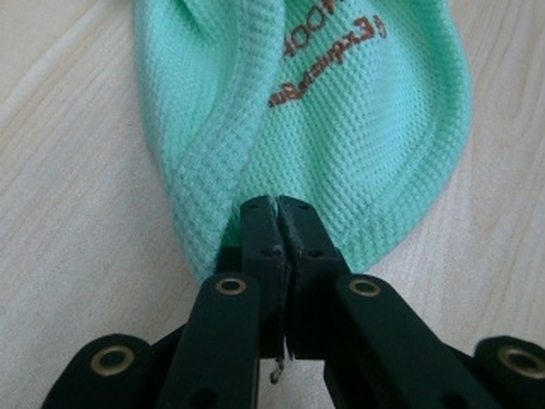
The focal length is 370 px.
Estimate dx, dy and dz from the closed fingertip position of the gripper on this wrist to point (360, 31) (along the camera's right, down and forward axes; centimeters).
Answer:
(2.6, -6.0, 0.1)

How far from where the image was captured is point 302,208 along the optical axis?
0.10 m

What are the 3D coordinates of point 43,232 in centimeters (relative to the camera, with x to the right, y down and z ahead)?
(-6.7, 0.8, 10.2)

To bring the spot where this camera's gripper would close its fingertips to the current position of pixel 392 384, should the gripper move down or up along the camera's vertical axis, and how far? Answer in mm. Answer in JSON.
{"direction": "down", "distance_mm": 16}

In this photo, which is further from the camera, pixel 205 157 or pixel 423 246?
pixel 423 246

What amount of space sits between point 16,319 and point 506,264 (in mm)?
153

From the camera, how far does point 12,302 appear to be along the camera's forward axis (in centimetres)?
9.5

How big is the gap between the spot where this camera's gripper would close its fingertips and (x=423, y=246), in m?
0.05

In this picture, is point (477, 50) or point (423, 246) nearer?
point (423, 246)

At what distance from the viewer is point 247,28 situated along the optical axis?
0.11 meters

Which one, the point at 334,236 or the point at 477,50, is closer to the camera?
the point at 334,236

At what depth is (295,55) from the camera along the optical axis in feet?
0.39

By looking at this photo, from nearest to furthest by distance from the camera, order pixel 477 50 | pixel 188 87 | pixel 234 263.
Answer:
pixel 234 263, pixel 188 87, pixel 477 50

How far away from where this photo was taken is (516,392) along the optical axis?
0.171ft

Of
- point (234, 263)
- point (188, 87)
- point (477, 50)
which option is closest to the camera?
point (234, 263)

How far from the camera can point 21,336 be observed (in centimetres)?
9.3

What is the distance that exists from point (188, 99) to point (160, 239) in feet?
0.14

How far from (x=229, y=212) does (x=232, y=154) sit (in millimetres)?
15

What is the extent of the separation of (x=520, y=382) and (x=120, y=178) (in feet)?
0.35

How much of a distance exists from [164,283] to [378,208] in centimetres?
6.4

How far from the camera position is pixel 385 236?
0.10 meters

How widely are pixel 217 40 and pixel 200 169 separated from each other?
0.05 metres

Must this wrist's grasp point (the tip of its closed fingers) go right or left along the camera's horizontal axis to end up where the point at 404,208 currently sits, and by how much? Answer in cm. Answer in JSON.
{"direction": "right", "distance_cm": 3.7}

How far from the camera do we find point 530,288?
0.13 m

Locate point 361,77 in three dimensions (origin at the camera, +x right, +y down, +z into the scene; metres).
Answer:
(0.026, -0.037, 0.111)

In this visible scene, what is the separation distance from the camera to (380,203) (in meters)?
0.11

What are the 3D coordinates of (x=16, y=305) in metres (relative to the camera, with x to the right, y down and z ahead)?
(-0.070, 0.028, 0.095)
